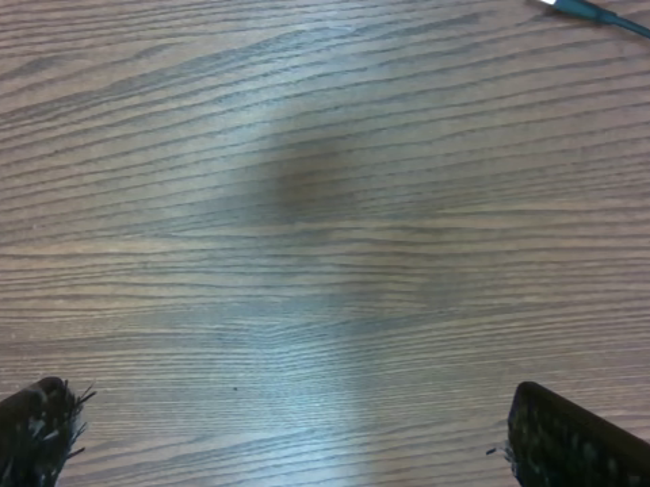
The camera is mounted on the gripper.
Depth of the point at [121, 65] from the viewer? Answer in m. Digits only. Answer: 0.263
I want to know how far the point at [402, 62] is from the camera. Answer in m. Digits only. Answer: 0.270
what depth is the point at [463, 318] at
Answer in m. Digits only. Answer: 0.317
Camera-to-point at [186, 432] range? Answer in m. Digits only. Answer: 0.334
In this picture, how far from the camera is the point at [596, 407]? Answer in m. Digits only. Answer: 0.340
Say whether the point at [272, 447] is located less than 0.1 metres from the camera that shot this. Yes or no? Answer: no
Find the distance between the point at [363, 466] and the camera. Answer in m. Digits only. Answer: 0.348
